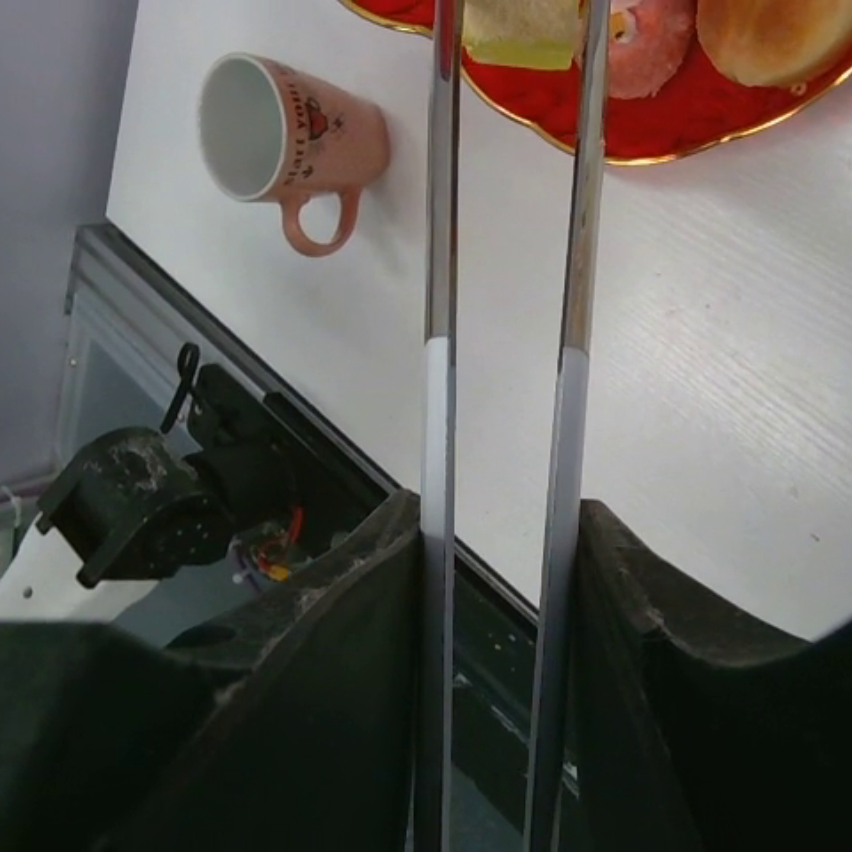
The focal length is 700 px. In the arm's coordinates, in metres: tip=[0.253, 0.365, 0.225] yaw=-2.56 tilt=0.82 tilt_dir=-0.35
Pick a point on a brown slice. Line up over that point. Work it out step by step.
Brown slice: at (760, 43)
Spot straight below the gripper: (749, 369)
Error right in the picture ~ 0.006 m
Error up in the picture ~ 0.125 m
Picture right, in the arm's axes = (cos(yaw), sin(yaw)) = (cos(-2.56), sin(-2.56)) = (-0.836, -0.549)
Picture up, in the arm's axes = (-sin(yaw), cos(yaw)) = (0.549, -0.836)
Move = error right * picture right + error up * picture up = 0.006 * (-0.836, -0.549) + 0.125 * (0.549, -0.836) = (0.064, -0.108) m
Target = tip + move = (0.253, 0.365) + (0.064, -0.108) = (0.317, 0.257) m
Length of the move = sqrt(0.064**2 + (-0.108)**2) = 0.126 m
Lined up to begin with (within 0.02 m)? 0.126 >= 0.02, so no
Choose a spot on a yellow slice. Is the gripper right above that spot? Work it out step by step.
Yellow slice: at (517, 34)
Spot straight below the gripper: (749, 369)
Error right in the picture ~ -0.026 m
Error up in the picture ~ 0.107 m
Picture right, in the arm's axes = (cos(yaw), sin(yaw)) = (cos(-2.56), sin(-2.56)) = (-0.836, -0.549)
Picture up, in the arm's axes = (-sin(yaw), cos(yaw)) = (0.549, -0.836)
Move = error right * picture right + error up * picture up = -0.026 * (-0.836, -0.549) + 0.107 * (0.549, -0.836) = (0.080, -0.075) m
Target = tip + move = (0.253, 0.365) + (0.080, -0.075) = (0.333, 0.290) m
Length of the move = sqrt(0.080**2 + (-0.075)**2) = 0.110 m
Lined up (within 0.02 m)? 0.110 >= 0.02, so no
